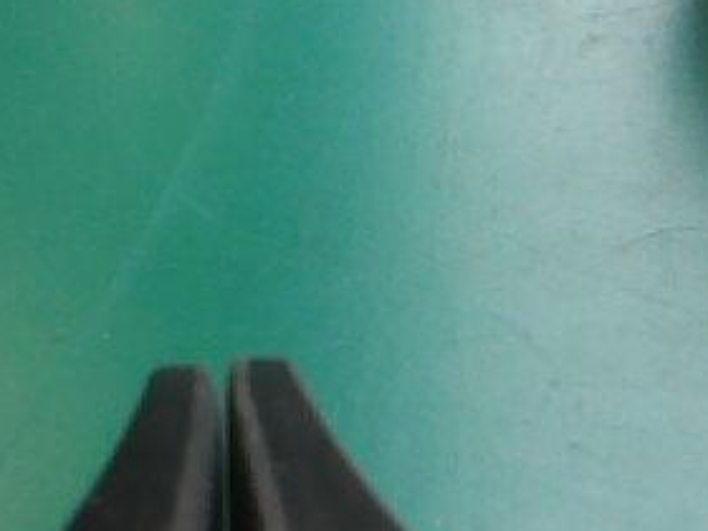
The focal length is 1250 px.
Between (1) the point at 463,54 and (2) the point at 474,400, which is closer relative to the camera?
(2) the point at 474,400

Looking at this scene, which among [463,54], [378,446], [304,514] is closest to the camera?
[304,514]

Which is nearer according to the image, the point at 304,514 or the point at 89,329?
the point at 304,514

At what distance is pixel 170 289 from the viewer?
0.354m

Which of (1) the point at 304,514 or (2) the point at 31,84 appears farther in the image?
(2) the point at 31,84

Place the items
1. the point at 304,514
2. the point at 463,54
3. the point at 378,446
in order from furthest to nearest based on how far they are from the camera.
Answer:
the point at 463,54 > the point at 378,446 > the point at 304,514

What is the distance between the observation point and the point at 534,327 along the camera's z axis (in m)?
0.349

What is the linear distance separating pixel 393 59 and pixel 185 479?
347 mm

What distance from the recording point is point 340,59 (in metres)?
0.429

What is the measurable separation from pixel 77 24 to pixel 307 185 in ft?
0.397

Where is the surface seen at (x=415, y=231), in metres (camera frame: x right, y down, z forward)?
(0.018, -0.010, 0.373)

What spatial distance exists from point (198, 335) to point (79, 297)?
37 millimetres

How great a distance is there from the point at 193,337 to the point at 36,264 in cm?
5.5

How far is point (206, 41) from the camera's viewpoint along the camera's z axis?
43.4cm

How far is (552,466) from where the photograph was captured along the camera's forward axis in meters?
0.320

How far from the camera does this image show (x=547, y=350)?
1.130ft

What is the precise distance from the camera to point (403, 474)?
1.037 feet

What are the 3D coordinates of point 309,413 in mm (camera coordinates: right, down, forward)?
(-4, 12, 106)

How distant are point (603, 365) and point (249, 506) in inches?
10.16

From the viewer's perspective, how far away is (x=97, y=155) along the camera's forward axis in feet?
1.287

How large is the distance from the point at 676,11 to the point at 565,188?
10.6 centimetres

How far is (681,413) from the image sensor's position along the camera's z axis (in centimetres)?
33.2

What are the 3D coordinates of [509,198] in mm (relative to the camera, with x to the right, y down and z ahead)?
(46, -20, 384)
